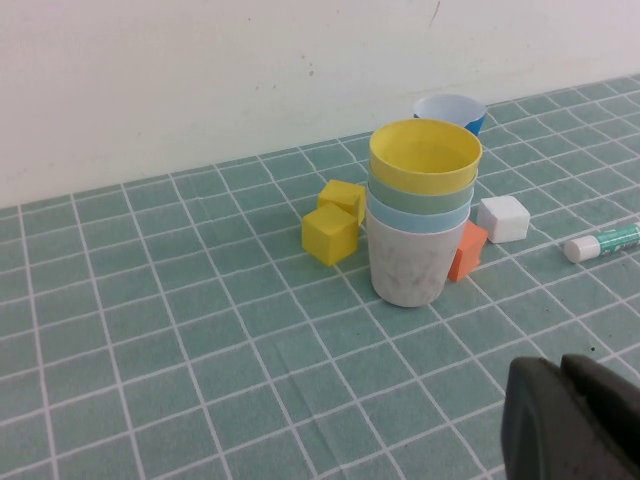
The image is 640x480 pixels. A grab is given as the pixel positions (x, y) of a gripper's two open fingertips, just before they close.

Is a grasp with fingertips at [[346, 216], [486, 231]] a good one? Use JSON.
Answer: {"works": false, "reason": "slips"}

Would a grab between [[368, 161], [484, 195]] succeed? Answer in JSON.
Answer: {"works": true}

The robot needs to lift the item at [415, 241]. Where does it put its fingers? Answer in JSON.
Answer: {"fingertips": [[359, 170], [486, 184]]}

